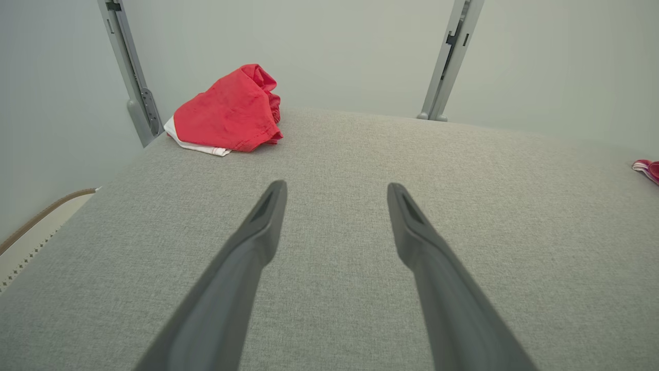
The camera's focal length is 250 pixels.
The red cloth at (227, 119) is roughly 16.7 cm across.
